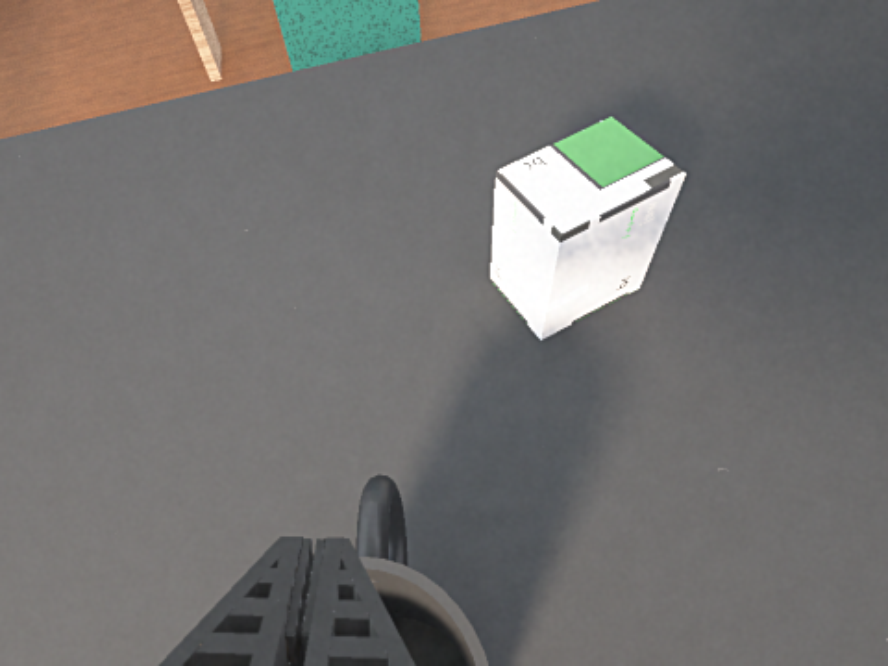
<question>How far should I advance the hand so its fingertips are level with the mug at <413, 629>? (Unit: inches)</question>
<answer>About 3.4 inches.</answer>
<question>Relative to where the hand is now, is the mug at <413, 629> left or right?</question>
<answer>Right.</answer>
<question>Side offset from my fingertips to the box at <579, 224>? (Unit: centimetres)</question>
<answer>9.1 centimetres right.</answer>
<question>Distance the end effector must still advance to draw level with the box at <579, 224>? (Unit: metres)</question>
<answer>About 0.160 metres.</answer>
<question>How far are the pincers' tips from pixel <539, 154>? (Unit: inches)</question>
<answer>About 8.6 inches.</answer>
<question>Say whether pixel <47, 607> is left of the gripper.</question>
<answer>Yes.</answer>
